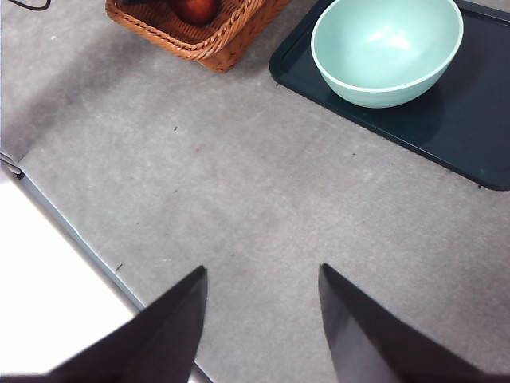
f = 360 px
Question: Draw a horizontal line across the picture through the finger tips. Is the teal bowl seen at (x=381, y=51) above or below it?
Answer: Above.

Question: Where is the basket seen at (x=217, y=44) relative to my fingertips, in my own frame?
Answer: 4 cm left / 8 cm up / 27 cm forward.

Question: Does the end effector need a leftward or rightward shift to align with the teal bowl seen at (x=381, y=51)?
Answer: Right.

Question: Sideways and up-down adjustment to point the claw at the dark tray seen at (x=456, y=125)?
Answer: 17 cm right / 1 cm up.

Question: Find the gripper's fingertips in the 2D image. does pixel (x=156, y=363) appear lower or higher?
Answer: Lower.

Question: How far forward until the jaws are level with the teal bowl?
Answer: 28 cm.

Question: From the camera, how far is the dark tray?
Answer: 31 cm.

